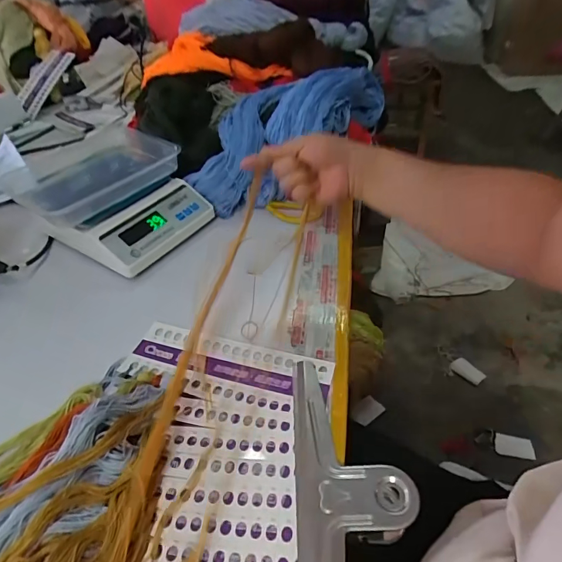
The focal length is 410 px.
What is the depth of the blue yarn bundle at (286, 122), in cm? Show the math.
Endpoints: (204, 197), (373, 71)
Real span ≈ 37.4 cm
Apparent span = √((373 - 204)² + (197 - 71)²) = 211 px
Depth = focal length × real span / apparent span = 410 × 37.4 / 211 = 72.7 cm
